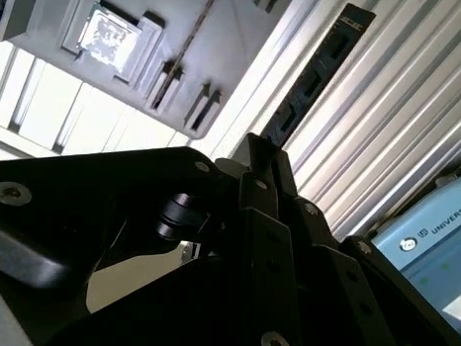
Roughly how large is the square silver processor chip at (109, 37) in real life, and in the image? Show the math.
Physical span ≈ 3.7 cm
Edge pixels: (85, 25), (132, 50)
Span in pixels = √((132 − 85)² + (50 − 25)²) = 53 px
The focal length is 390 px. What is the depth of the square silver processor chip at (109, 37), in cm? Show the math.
Depth = focal length × physical span ÷ span in pixels = 390 × 3.7 ÷ 53 = 27.2 cm
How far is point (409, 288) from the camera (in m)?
0.105
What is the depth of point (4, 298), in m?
0.066
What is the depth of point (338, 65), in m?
0.137
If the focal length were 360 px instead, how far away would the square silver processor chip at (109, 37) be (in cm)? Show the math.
Depth = focal length × physical span ÷ span in pixels = 360 × 3.7 ÷ 53 = 25.1 cm
